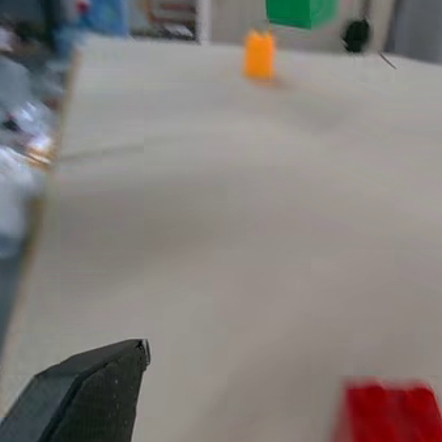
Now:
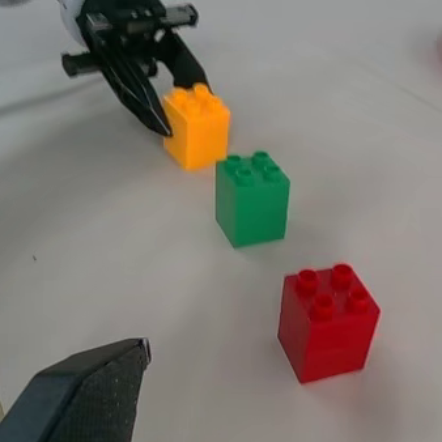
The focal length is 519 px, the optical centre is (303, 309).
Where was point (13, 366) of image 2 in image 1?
hidden
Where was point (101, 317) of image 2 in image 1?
hidden
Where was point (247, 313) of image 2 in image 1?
[303, 414]
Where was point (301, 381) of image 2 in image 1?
out of view
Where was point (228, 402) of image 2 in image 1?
out of view
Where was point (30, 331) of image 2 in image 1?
hidden
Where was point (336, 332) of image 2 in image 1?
out of view
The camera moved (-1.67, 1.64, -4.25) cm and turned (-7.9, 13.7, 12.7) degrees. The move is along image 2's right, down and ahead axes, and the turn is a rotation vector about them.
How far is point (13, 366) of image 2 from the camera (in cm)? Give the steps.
Match in image 1: hidden, so can't triangulate
Estimated depth ≈ 21.5 cm
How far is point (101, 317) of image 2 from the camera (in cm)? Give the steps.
Match in image 1: hidden, so can't triangulate
Estimated depth ≈ 23.9 cm
